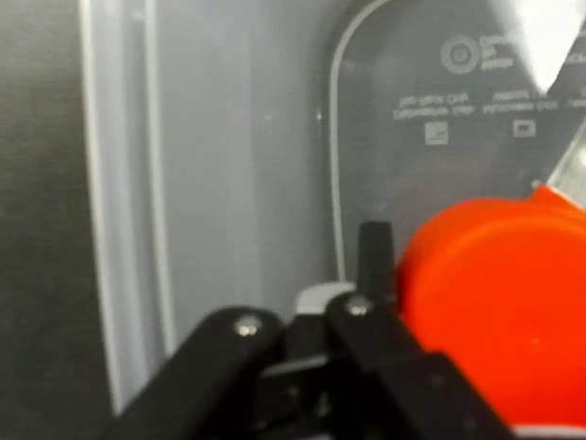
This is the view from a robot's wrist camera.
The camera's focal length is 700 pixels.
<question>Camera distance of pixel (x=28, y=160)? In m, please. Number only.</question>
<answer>0.203</answer>
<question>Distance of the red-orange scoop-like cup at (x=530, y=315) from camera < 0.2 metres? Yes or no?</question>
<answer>yes</answer>
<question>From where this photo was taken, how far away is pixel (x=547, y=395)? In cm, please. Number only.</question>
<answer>12.7</answer>
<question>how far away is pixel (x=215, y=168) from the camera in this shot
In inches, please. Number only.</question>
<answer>7.1</answer>
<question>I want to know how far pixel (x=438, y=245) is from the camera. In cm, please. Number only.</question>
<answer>13.5</answer>
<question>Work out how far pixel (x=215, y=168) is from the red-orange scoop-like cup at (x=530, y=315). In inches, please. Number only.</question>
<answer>3.5</answer>
